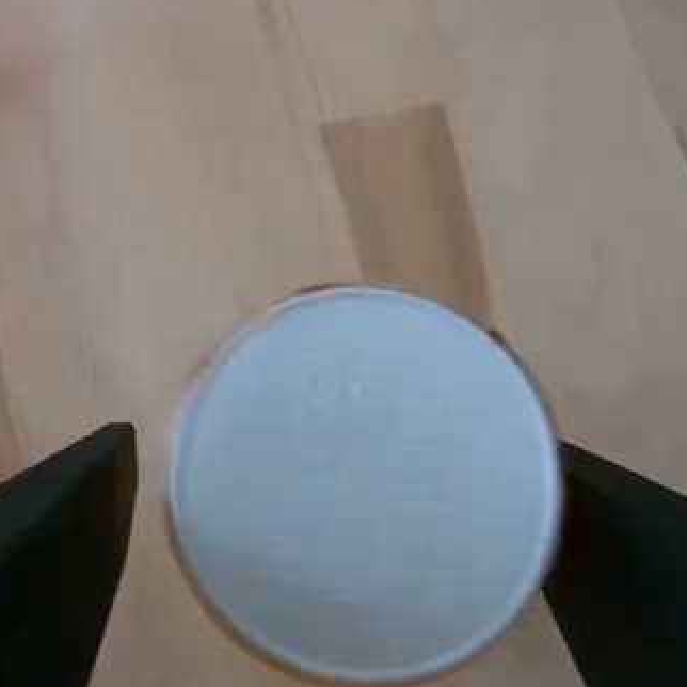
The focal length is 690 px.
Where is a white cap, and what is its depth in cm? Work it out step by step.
Position in the image: (363, 470)
Endpoints: (222, 352), (510, 622)
Size in the image = sqrt((510 - 222)**2 + (622 - 352)**2) = 395 px
Actual size ~ 4.3 cm
Depth = focal length * actual size / size in the image = 690 * 4.3 / 395 = 7.5 cm
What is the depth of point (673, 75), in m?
0.166
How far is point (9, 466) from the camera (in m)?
0.144
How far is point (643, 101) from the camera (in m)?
0.164
